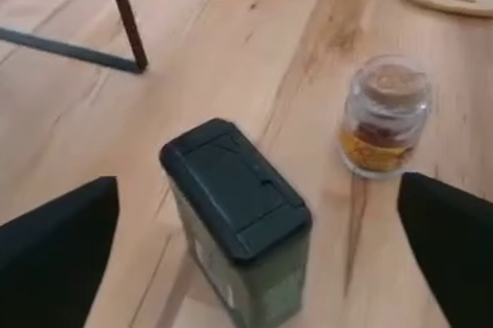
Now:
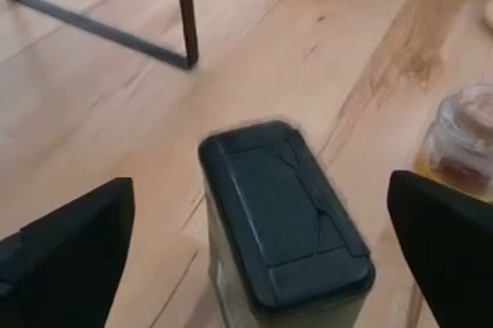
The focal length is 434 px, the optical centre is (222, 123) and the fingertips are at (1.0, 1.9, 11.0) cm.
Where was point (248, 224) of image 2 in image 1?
[212, 204]
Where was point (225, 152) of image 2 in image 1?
[180, 153]
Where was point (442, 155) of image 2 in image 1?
[359, 121]
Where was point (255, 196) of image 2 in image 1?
[212, 181]
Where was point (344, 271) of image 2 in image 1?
[289, 220]
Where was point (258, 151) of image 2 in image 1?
[206, 146]
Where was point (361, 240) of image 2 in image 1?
[297, 195]
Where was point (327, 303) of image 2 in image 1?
[283, 246]
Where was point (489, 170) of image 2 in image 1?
[396, 128]
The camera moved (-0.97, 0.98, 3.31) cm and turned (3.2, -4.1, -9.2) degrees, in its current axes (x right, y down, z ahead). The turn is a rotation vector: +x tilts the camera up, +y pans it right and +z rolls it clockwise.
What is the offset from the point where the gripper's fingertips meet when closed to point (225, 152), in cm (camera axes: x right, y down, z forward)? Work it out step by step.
In image 1: (180, 153)
Lens distortion: small
Corrected for the turn = (180, 153) rotated by (-3.2, 4.1, 9.2) degrees = (205, 173)
Disparity in y = 173 - 152 = 21 px
Pixels from centre = 173 - 123 = 50 px
Depth = (focal length * move down - pixels from centre * move ahead) / disparity = (434 * 0.98 - 50 * 3.31) / 21 = (425.32 - 165.5) / 21 = 259.82 / 21 = 12.4 cm
Right of the camera = (x - centre x) * depth / focal length = (225 - 222) * 12.4 / 434 = 0.1 cm
Down from the camera = (y - centre y) * depth / focal length = (152 - 123) * 12.4 / 434 = 0.8 cm
From the fingertips = (right, down, depth) - fingertips = (0.1, 0.8, 12.4) - (1.0, 1.9, 11.0) = (-0.9, -1.1, 1.4) cm
Between the fingers? no
